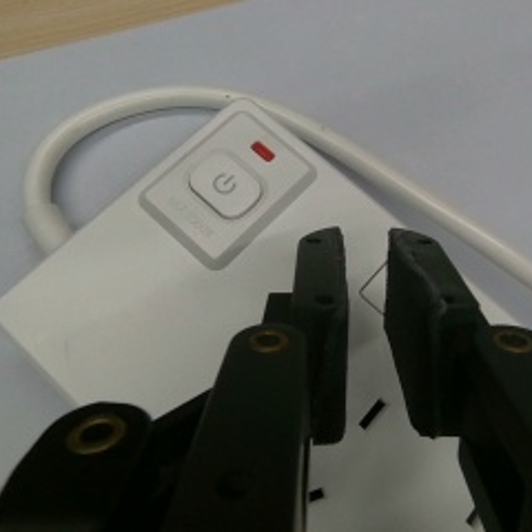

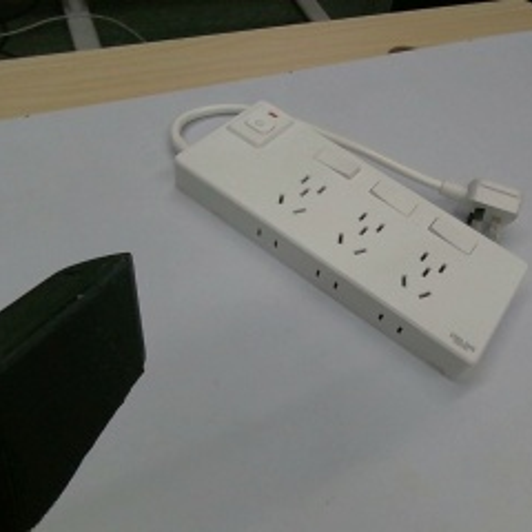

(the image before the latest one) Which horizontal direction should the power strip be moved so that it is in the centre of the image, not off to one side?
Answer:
Right.
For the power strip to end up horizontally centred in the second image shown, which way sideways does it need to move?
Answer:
Left.
